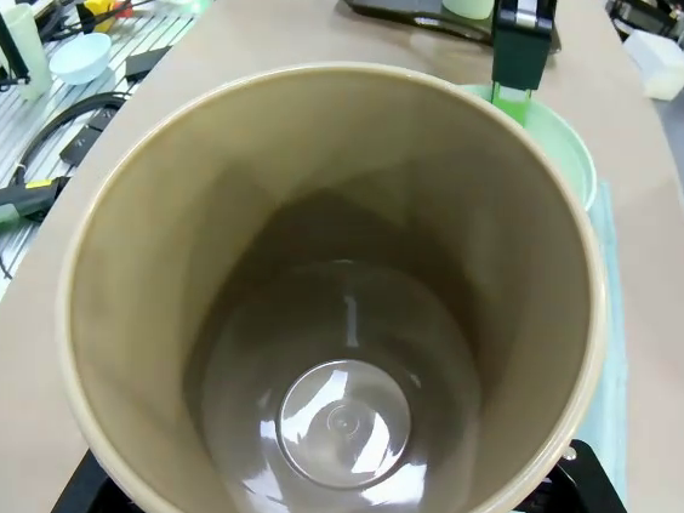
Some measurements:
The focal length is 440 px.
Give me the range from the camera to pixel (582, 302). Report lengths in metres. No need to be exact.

About 0.08 m.

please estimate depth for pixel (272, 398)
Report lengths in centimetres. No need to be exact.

About 15 cm.

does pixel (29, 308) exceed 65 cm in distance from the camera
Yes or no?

No.

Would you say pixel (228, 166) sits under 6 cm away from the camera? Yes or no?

No.

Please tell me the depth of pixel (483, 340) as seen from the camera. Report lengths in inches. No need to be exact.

About 5 in.

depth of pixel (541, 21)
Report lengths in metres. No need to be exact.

About 0.18 m.

